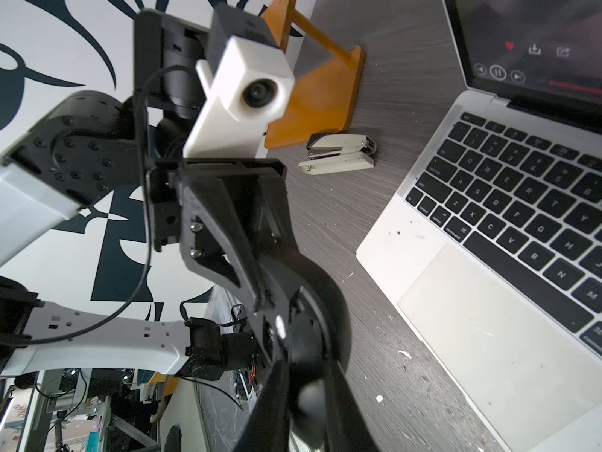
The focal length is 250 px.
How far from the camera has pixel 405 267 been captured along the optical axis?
281 mm

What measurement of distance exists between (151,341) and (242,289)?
0.327m

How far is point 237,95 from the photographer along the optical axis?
0.128 meters

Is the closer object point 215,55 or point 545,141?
point 215,55

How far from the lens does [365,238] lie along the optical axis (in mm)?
334

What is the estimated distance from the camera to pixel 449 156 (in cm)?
26.4

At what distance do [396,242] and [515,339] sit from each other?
13.5 cm

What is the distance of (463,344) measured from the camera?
0.222 m

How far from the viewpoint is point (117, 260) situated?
0.630 meters

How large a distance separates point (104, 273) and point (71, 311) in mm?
348

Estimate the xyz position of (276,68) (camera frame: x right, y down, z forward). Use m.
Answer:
(-0.012, -0.072, 0.126)

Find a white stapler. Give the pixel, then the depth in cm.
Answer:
[338, 157], 37.4 cm

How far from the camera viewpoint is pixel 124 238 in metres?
0.621

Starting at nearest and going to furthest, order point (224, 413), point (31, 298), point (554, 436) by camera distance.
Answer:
point (554, 436)
point (31, 298)
point (224, 413)

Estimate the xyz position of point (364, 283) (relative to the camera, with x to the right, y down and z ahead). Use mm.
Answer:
(83, 71, 329)

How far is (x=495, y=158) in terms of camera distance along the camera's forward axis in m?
0.229

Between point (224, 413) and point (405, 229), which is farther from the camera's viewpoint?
point (224, 413)

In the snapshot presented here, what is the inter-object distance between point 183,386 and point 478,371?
2.583 ft
